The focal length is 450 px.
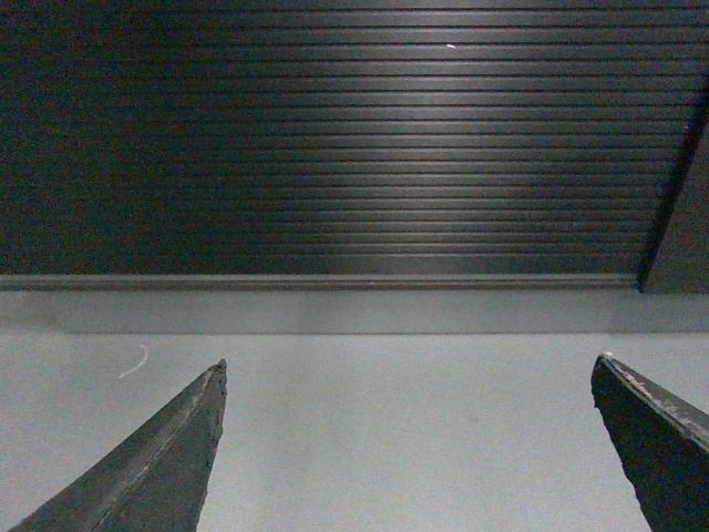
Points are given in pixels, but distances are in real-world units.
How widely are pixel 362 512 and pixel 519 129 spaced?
0.652 metres

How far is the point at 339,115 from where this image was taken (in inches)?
28.55

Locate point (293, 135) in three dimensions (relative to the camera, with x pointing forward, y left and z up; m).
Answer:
(0.740, 0.117, 0.232)

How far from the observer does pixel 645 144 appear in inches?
29.18

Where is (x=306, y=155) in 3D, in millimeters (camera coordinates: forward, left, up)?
(756, 96, 203)

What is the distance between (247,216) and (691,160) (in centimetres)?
75.2

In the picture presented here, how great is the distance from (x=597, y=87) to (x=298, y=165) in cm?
49.8

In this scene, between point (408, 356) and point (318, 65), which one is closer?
point (318, 65)

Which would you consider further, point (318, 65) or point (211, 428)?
point (318, 65)

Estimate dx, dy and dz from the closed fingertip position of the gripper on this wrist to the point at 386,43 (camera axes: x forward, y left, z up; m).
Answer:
(0.574, -0.026, 0.375)

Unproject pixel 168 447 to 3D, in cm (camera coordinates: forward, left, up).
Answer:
(7.5, 3.3, -2.9)

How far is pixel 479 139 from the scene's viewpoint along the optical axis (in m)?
0.742

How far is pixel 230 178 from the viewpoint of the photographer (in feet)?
2.528

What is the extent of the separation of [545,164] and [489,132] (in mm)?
117

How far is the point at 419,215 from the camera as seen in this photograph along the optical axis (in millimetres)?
814

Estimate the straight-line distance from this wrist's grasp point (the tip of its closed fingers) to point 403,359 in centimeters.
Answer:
87.8

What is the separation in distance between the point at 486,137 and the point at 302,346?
0.565 m

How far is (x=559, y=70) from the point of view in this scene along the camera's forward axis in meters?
0.691

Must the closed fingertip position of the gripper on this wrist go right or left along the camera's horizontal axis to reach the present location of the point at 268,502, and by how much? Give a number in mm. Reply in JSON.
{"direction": "left", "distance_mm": 151}

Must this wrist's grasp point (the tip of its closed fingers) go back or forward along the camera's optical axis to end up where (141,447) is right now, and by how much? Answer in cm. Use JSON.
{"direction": "back", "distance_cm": 2.6}

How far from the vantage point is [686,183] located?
74.3 centimetres

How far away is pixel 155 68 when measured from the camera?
0.679m

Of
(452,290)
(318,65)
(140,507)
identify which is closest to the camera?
(140,507)

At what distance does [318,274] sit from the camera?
87.1cm

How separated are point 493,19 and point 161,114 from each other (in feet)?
1.759

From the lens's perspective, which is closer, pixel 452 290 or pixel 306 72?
pixel 306 72

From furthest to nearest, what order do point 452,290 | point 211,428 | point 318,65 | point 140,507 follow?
point 452,290, point 318,65, point 211,428, point 140,507
